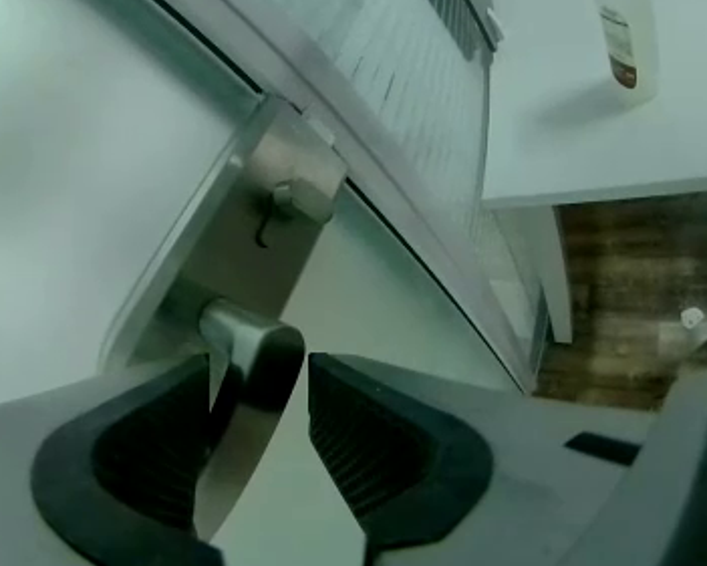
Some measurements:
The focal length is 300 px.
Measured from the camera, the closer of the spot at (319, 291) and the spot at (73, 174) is the spot at (73, 174).
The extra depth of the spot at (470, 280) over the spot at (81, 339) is 284 mm.
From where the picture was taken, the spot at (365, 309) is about 274 mm away.
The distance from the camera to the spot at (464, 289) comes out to 385 mm.
